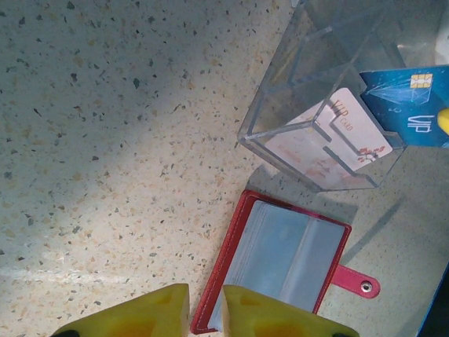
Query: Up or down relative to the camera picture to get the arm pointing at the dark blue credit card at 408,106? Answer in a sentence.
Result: For the fingers to point right at the dark blue credit card at 408,106, the wrist-cam view says move up.
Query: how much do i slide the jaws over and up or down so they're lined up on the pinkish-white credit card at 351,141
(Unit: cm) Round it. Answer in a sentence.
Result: The gripper is lined up with the pinkish-white credit card at 351,141 once it moves 9 cm to the right and 1 cm up.
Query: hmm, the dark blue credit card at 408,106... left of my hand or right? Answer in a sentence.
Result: From the hand's current position, the dark blue credit card at 408,106 is to the right.
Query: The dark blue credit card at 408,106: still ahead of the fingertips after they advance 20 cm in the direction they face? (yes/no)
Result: no
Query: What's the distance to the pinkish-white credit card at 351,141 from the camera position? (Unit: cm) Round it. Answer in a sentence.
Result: The camera is separated from the pinkish-white credit card at 351,141 by 19 cm.
